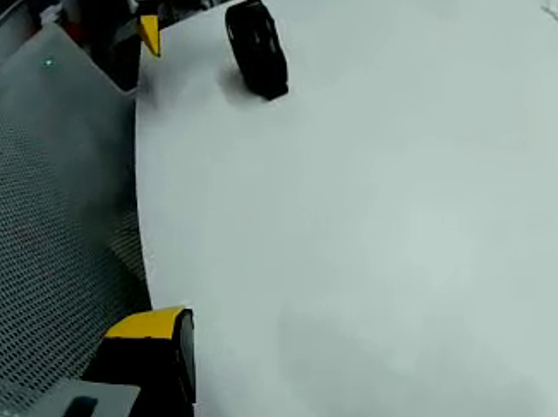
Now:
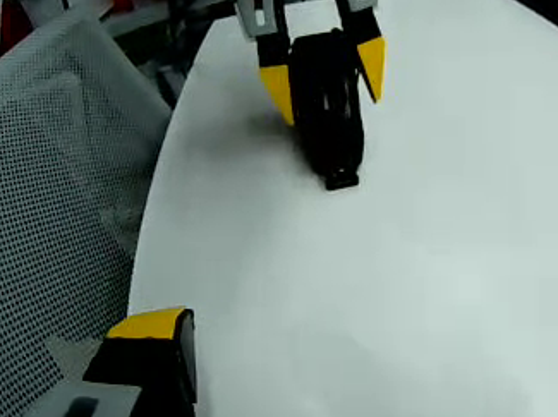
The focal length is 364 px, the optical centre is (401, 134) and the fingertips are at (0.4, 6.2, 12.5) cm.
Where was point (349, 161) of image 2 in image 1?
[281, 84]
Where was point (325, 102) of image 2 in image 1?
[256, 36]
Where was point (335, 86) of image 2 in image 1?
[260, 25]
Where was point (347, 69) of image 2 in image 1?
[265, 15]
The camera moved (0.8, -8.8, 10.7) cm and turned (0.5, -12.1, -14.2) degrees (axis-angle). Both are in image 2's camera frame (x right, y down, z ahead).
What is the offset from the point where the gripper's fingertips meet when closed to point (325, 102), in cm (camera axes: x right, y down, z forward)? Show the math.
In image 1: (256, 36)
Lens distortion: too large to triangulate
Estimated depth: about 23.7 cm
Right of the camera: about -5.1 cm
Down from the camera: about -2.1 cm
From the fingertips = (right, down, depth) - fingertips = (-5.1, -2.1, 23.7) - (0.4, 6.2, 12.5) = (-5.5, -8.3, 11.2) cm
Would the fingertips close on that exact spot? no
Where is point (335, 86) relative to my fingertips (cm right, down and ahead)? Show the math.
In image 1: (260, 25)
Lens distortion: too large to triangulate
Estimated depth: about 23.6 cm
Right of the camera = (x - centre x) * depth / focal length = (335 - 401) * 23.6 / 364 = -4.3 cm
Down from the camera = (y - centre y) * depth / focal length = (86 - 134) * 23.6 / 364 = -3.1 cm
From the fingertips = (right, down, depth) - fingertips = (-4.3, -3.1, 23.6) - (0.4, 6.2, 12.5) = (-4.7, -9.3, 11.1) cm
Would the fingertips close on that exact spot? no
